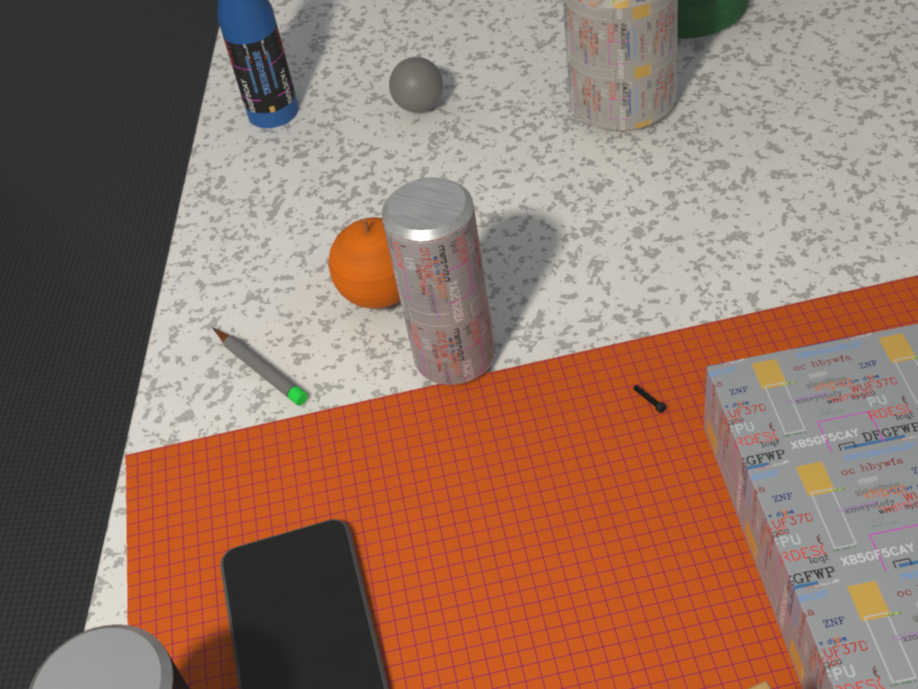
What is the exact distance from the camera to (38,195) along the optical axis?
2.234 meters

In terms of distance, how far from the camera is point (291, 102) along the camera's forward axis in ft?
3.269

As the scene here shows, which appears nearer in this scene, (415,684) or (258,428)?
(415,684)

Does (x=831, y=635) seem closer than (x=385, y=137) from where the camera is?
Yes

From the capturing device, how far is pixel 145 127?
233.0cm

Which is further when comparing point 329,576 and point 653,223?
point 653,223

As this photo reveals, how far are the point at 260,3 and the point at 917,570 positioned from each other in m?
0.612

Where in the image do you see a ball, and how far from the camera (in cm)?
[416,84], 95.8 cm

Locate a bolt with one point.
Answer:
[650, 399]

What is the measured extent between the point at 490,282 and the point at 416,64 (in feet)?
0.691

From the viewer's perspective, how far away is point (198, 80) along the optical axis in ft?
7.913

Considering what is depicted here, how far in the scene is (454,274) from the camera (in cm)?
72.0

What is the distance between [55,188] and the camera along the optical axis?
224.1 cm

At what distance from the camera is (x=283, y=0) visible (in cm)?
112.3

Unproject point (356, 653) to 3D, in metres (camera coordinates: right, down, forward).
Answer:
(-0.055, 0.165, 0.667)

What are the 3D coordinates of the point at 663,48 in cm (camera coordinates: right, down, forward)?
(14.7, -21.2, 89.6)

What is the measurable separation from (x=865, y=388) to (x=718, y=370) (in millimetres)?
79

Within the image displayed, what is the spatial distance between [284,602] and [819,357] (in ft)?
1.079

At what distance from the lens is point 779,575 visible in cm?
63.2
